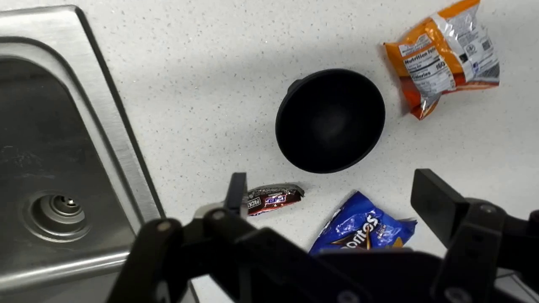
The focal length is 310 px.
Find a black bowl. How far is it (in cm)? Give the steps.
Pixel: (332, 110)
Opposite edges: (276, 128), (384, 113)
Apparent size = sqrt((384 - 276)^2 + (128 - 113)^2) = 109 px
True size: about 11.8 cm
Depth = focal length * true size / apparent size = 310 * 11.8 / 109 = 33.6 cm
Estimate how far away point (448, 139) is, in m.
0.420
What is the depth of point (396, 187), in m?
0.448
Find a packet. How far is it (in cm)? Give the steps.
Pixel: (442, 58)
Opposite edges: (428, 18), (460, 90)
Apparent size = sqrt((460 - 428)^2 + (90 - 18)^2) = 79 px
True size: about 8.6 cm
Depth = focal length * true size / apparent size = 310 * 8.6 / 79 = 33.7 cm
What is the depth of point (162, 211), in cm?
41.6
